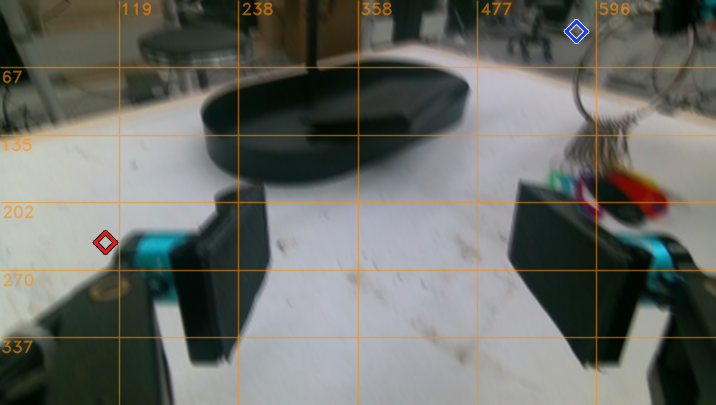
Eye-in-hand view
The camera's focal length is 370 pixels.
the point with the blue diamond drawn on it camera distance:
3.80 metres
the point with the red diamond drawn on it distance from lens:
0.22 metres
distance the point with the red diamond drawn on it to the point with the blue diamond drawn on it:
4.69 metres
